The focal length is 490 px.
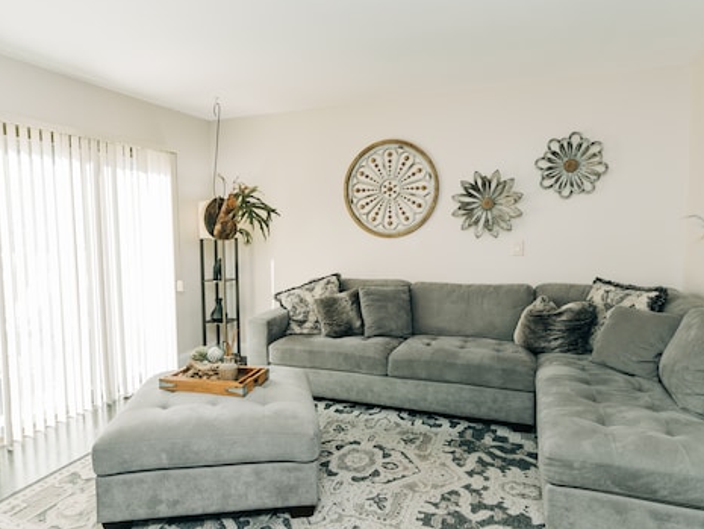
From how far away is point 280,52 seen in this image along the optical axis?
3.19 m

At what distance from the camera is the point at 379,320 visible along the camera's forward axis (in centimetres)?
400

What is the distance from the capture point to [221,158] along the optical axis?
5.11 m

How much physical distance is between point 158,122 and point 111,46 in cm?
142

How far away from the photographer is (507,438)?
125 inches

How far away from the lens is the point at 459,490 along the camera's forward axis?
2.52m

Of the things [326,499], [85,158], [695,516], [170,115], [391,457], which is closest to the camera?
[695,516]

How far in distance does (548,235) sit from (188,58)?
3040 mm

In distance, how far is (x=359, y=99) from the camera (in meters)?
4.42

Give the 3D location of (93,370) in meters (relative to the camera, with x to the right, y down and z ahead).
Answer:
(-2.00, 0.82, 3.67)

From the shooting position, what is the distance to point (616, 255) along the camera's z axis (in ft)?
13.0

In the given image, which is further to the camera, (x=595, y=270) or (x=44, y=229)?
(x=595, y=270)

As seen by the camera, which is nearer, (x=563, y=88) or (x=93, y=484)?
(x=93, y=484)

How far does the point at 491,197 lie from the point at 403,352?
1.56 m

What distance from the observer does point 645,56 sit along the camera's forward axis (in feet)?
11.6

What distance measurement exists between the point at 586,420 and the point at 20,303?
3345mm

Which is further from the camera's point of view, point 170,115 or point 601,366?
point 170,115

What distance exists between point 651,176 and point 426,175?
1698mm

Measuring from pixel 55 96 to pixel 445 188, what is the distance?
311 cm

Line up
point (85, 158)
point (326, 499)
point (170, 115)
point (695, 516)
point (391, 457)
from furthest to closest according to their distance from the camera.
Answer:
1. point (170, 115)
2. point (85, 158)
3. point (391, 457)
4. point (326, 499)
5. point (695, 516)

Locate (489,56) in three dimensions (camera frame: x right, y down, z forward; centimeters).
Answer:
(93, -141, 342)

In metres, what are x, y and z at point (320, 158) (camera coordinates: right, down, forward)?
(-0.31, -1.02, 4.73)

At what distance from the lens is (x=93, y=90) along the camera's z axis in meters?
3.66
